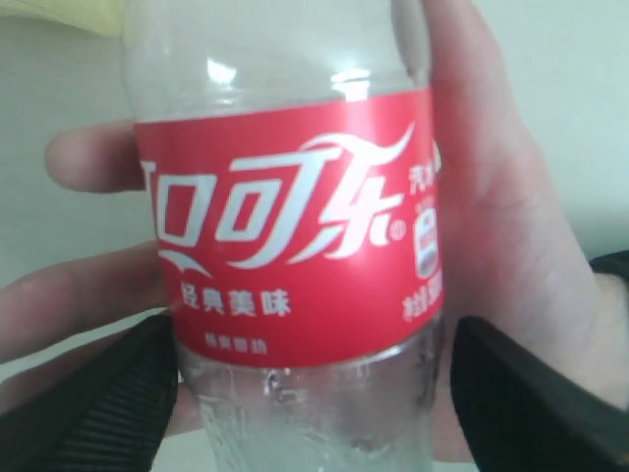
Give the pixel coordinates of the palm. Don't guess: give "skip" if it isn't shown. (511, 237)
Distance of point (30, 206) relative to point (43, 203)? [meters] 0.006 m
